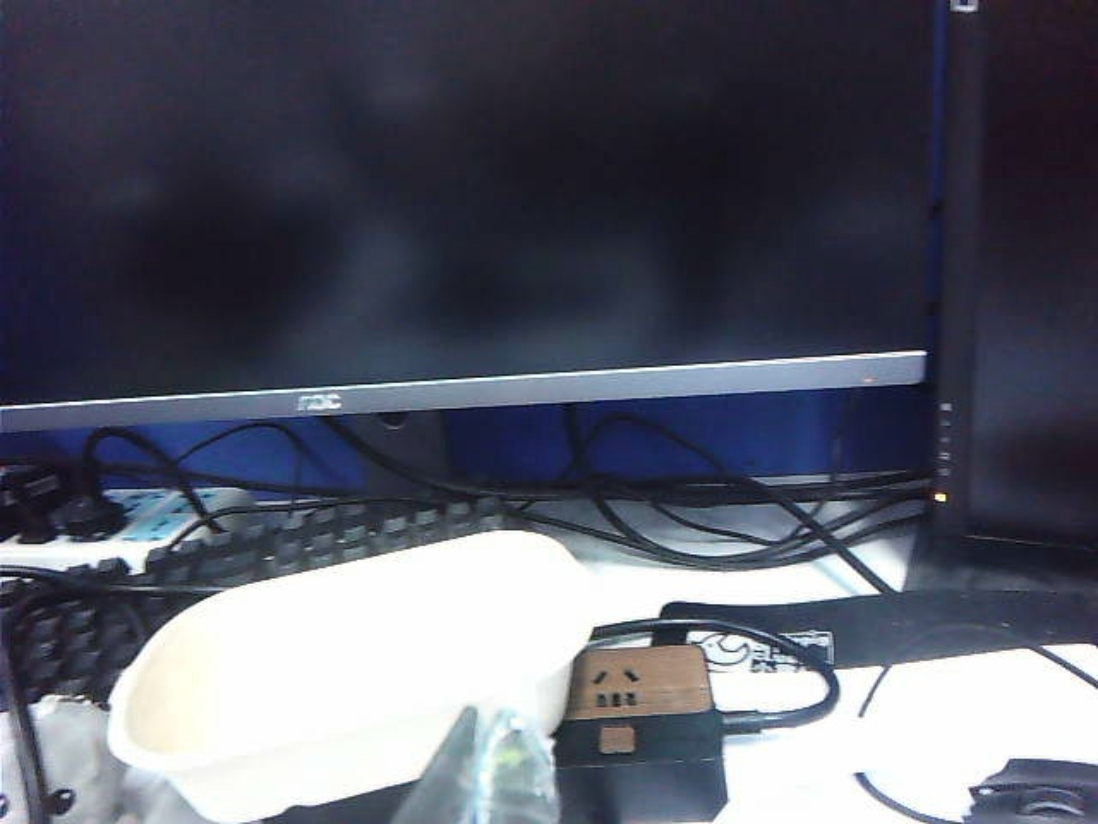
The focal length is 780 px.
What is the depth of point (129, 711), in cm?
29.5
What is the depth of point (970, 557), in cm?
42.8
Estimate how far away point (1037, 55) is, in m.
0.322
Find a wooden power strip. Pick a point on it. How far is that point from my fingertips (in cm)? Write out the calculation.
Where the fingertips would meet: pixel (485, 713), depth: about 9.6 cm
Wooden power strip: pixel (639, 692), depth: about 34.0 cm
Forward = object depth - fingertip depth = 34.0 - 9.6 = 24.4 cm
Right of the fingertips: about 4.4 cm
Down from the fingertips: about 8.6 cm
Distance = sqrt(forward^2 + right^2 + down^2) = sqrt(24.4^2 + 4.4^2 + 8.6^2) = 26.2 cm
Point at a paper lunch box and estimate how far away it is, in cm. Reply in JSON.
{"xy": [328, 689], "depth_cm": 36.4}
